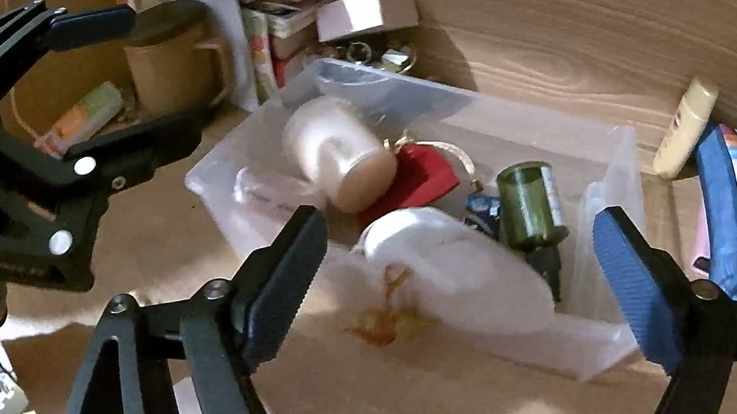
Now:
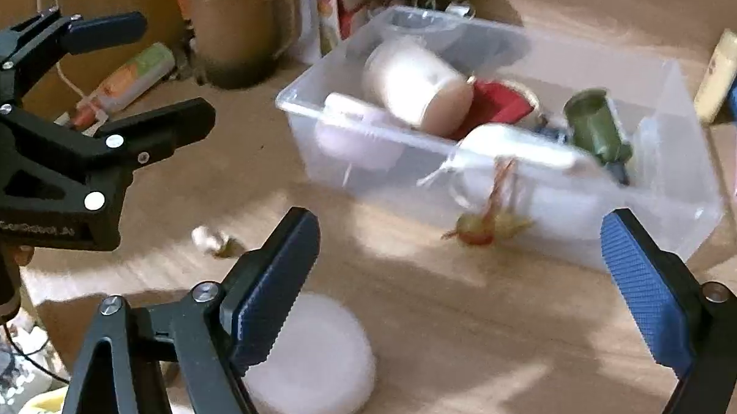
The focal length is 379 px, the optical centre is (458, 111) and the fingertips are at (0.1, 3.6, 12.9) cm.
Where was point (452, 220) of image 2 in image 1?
[358, 313]
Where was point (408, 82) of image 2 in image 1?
[326, 153]
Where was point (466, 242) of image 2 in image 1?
[367, 340]
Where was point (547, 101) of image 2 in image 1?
[486, 160]
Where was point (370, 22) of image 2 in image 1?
[303, 72]
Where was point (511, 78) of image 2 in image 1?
[445, 138]
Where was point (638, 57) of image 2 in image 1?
[587, 121]
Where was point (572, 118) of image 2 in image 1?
[505, 190]
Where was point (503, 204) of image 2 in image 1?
[407, 302]
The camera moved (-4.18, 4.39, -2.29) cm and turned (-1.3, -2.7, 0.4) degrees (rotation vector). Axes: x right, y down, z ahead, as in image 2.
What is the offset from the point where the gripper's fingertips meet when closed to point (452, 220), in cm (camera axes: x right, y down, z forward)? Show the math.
In image 1: (358, 313)
Lens distortion: too large to triangulate
Depth ≈ 22.5 cm
Right of the camera ≈ -0.4 cm
Down from the camera ≈ 6.7 cm
From the fingertips = (right, down, depth) - fingertips = (-0.4, 6.7, 22.5) - (0.1, 3.6, 12.9) = (-0.5, 3.1, 9.6) cm
Between the fingers? no
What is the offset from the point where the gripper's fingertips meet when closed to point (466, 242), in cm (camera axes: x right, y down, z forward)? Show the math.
In image 1: (367, 340)
Lens distortion: too large to triangulate
Depth ≈ 19.4 cm
Right of the camera ≈ 0.4 cm
Down from the camera ≈ 7.0 cm
From the fingertips = (right, down, depth) - fingertips = (0.4, 7.0, 19.4) - (0.1, 3.6, 12.9) = (0.3, 3.4, 6.5) cm
Between the fingers? no
